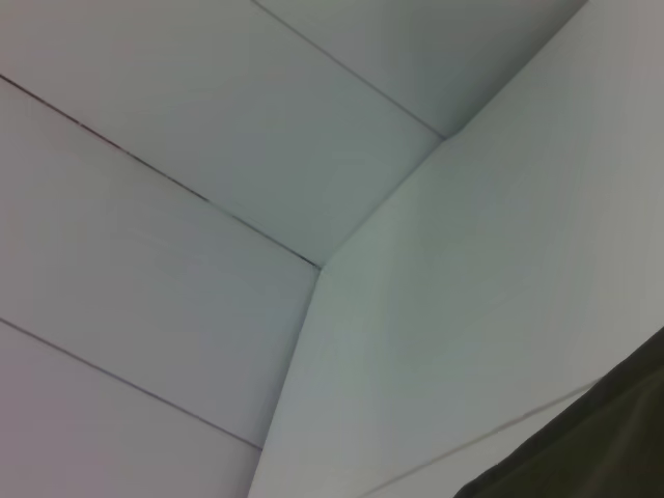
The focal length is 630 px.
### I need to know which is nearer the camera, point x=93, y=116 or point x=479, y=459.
point x=479, y=459

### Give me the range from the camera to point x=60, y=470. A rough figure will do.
88 centimeters

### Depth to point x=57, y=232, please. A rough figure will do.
102 centimeters

